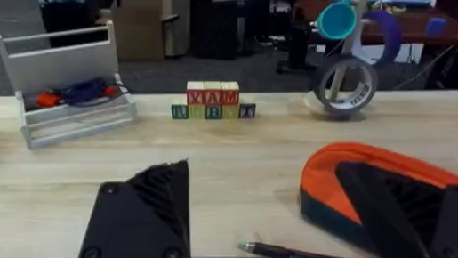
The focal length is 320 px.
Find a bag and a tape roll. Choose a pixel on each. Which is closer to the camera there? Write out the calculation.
Bag: at (326, 208), depth ≈ 36.9 cm
Tape roll: at (348, 105), depth ≈ 56.8 cm
Comparison: 36.9 < 56.8
Answer: bag
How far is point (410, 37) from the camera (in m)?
1.27
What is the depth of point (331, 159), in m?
0.37
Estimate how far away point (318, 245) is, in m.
0.36
